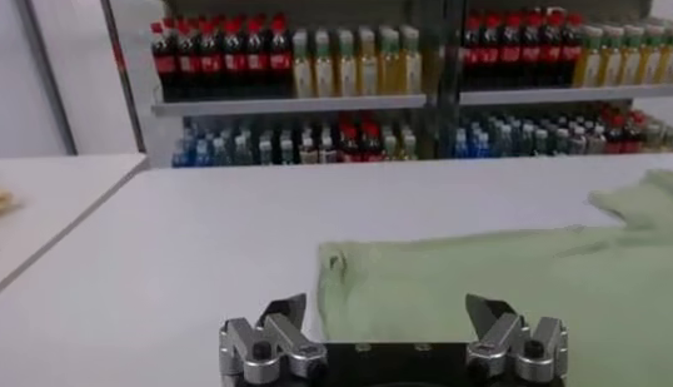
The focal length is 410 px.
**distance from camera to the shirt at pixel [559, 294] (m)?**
The shirt at pixel [559, 294] sits about 0.347 m away.

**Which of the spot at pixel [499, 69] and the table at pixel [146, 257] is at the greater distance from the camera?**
It's the spot at pixel [499, 69].

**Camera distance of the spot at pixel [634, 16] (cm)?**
Close to 162.7 cm.

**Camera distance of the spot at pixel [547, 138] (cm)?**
About 148.8 cm from the camera.

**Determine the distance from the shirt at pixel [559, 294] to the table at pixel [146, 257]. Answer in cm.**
I get 38.8 cm.

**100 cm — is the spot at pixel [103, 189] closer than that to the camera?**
Yes

